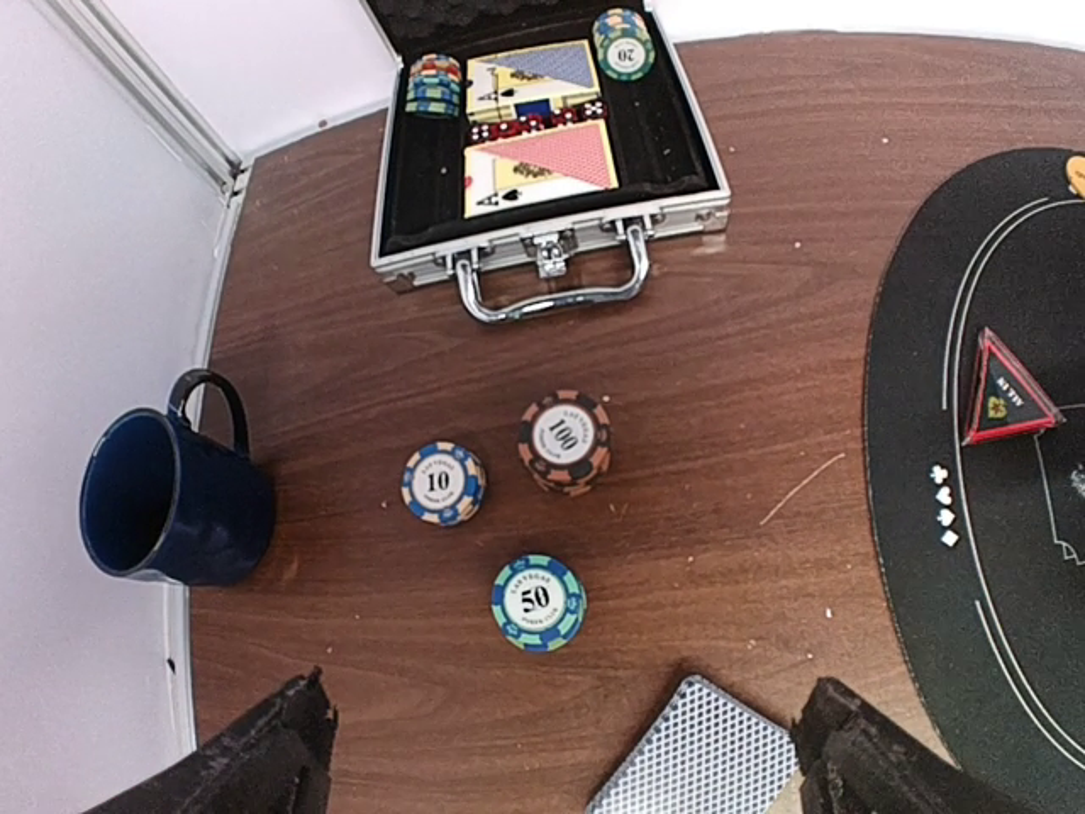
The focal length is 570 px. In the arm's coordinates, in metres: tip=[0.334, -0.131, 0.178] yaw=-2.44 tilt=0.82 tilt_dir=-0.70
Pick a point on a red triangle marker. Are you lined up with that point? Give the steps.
Red triangle marker: at (1011, 406)
Going straight down, the gripper lands at: (627, 670)
Offset right in the image ≈ 0.213 m
Offset up in the image ≈ 0.112 m
Image right, in the arm's axes = (cos(yaw), sin(yaw)) = (cos(-2.44), sin(-2.44)) = (-0.764, -0.645)
Image up, in the arm's axes = (-sin(yaw), cos(yaw)) = (0.645, -0.764)
Move = offset right × image right + offset up × image up = 0.213 × (-0.764, -0.645) + 0.112 × (0.645, -0.764) = (-0.090, -0.223) m
New position = tip + move = (0.334, -0.131) + (-0.090, -0.223) = (0.244, -0.354) m
Distance to move = √((-0.090)² + (-0.223)²) = 0.240 m
Lined up (within 0.02 m)? 0.240 ≥ 0.02, so no
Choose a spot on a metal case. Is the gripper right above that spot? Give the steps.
Metal case: at (536, 245)
Going straight down, the gripper lands at: (627, 670)
Offset right in the image ≈ -0.038 m
Offset up in the image ≈ 0.213 m
Image right, in the arm's axes = (cos(yaw), sin(yaw)) = (cos(-2.44), sin(-2.44)) = (-0.764, -0.645)
Image up, in the arm's axes = (-sin(yaw), cos(yaw)) = (0.645, -0.764)
Move = offset right × image right + offset up × image up = -0.038 × (-0.764, -0.645) + 0.213 × (0.645, -0.764) = (0.166, -0.138) m
New position = tip + move = (0.334, -0.131) + (0.166, -0.138) = (0.500, -0.269) m
Distance to move = √(0.166² + (-0.138)²) = 0.216 m
Lined up (within 0.02 m)? 0.216 ≥ 0.02, so no
